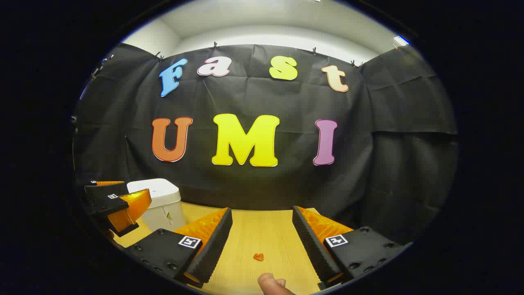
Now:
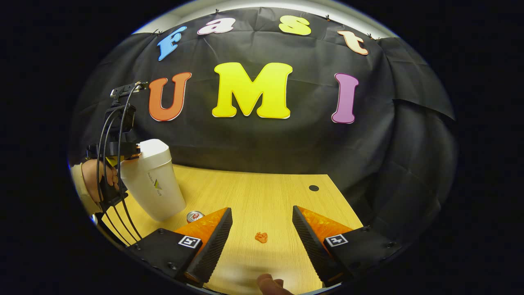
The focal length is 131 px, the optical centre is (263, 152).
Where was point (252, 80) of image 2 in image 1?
[245, 133]
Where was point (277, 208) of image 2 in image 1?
[270, 238]
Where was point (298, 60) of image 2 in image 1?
[285, 110]
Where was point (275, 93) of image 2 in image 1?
[265, 145]
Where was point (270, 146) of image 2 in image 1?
[261, 188]
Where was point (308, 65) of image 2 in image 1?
[293, 114]
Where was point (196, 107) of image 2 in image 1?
[197, 153]
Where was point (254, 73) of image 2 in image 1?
[247, 125]
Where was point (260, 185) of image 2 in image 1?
[255, 221]
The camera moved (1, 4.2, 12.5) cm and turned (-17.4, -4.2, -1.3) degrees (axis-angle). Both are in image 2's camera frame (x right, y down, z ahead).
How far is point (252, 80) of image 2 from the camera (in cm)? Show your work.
Match in image 1: (245, 133)
Lens distortion: too large to triangulate
Estimated depth ≈ 50.5 cm
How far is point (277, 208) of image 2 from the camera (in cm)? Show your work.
Match in image 1: (270, 238)
Lens distortion: too large to triangulate
Estimated depth ≈ 49.6 cm
